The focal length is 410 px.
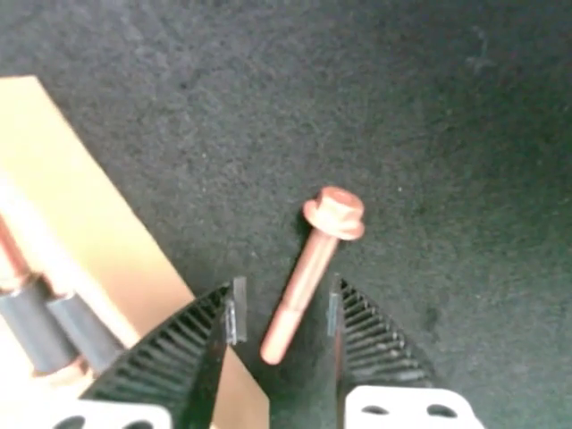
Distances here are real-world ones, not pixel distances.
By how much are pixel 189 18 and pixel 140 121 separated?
0.037 metres

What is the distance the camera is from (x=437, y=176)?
13.5cm

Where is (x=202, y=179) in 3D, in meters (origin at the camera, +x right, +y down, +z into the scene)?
(-0.026, -0.010, 0.144)

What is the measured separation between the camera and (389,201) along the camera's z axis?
0.460ft

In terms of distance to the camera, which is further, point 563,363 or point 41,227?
point 563,363

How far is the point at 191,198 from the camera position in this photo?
14.7 cm

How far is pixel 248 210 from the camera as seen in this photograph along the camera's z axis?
14.7cm

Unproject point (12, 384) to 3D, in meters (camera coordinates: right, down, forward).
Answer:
(-0.110, 0.074, 0.170)

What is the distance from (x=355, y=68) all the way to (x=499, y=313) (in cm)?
10.6

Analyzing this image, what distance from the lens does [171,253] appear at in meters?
0.157

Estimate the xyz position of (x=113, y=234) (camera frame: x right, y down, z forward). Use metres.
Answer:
(-0.054, 0.009, 0.135)

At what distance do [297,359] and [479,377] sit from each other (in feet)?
0.245

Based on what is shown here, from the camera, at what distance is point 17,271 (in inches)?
5.73

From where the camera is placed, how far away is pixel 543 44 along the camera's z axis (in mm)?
117

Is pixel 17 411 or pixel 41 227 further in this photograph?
pixel 17 411

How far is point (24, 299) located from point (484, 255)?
16.4 cm

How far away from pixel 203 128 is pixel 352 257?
0.071 metres

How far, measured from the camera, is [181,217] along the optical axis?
151 mm

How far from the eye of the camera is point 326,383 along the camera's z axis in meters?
0.176

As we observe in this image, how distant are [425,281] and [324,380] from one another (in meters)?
0.063
